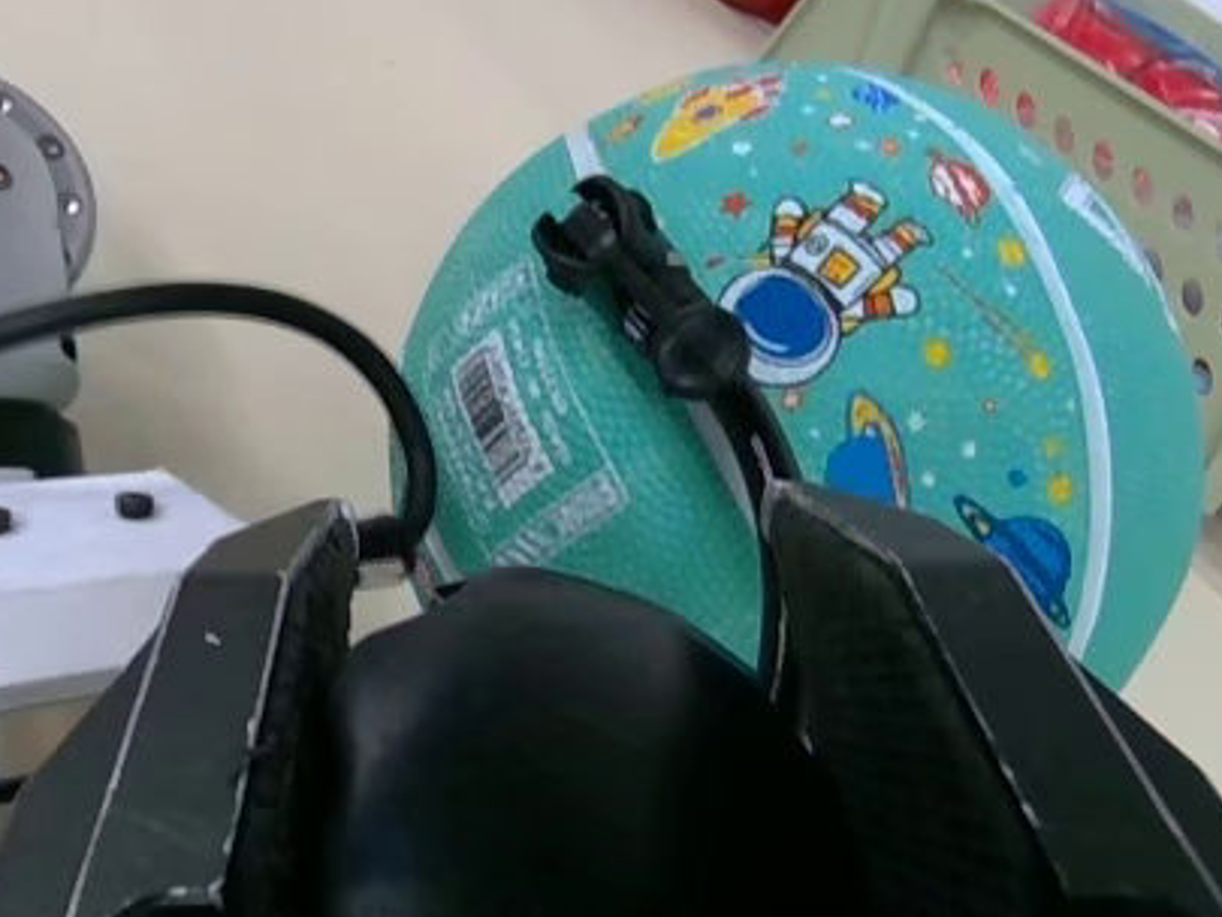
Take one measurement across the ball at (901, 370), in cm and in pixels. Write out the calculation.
Actual size ≈ 13.4 cm
Edges: (412, 335), (1195, 392)
Apparent size = sqrt((1195 - 412)^2 + (392 - 335)^2) = 785 px
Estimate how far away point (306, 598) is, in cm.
8.2
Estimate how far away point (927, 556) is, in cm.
7.6
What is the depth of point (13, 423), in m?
0.21
